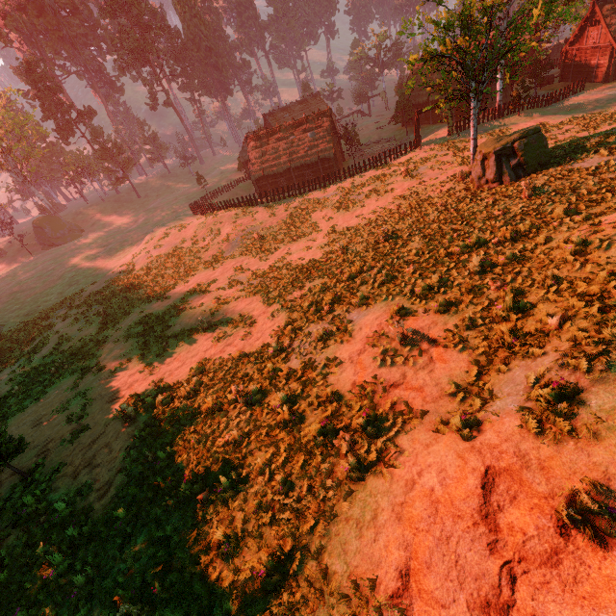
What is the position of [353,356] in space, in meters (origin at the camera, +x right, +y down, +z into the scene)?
(1.39, 1.47, 9.34)

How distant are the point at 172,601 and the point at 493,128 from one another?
137 feet

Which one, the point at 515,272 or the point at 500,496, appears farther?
the point at 515,272

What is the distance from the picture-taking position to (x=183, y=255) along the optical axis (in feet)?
96.8

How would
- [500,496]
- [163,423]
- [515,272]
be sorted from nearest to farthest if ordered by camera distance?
1. [500,496]
2. [515,272]
3. [163,423]

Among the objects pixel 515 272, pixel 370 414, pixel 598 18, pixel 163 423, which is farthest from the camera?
pixel 598 18

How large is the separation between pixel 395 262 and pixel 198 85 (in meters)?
78.2

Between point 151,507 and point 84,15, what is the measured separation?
9899 centimetres

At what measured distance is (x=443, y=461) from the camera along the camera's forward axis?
5.33 meters

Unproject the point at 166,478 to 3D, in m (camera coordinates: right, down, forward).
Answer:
(-3.87, 4.69, 8.45)

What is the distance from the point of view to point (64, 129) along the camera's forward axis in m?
58.0

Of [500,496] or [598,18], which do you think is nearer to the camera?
[500,496]

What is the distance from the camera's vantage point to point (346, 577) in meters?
4.84

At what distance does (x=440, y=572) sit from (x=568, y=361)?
375 centimetres

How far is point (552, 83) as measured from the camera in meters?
42.8

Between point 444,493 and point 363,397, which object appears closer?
point 444,493

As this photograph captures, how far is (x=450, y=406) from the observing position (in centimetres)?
659

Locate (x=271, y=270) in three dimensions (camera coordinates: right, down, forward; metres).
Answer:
(-2.45, -2.51, 20.88)

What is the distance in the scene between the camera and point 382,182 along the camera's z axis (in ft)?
94.2

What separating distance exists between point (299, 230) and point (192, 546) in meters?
23.6

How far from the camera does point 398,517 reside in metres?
5.09

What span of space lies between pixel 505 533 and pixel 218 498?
18.9 ft

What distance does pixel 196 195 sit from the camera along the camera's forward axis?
55.6m
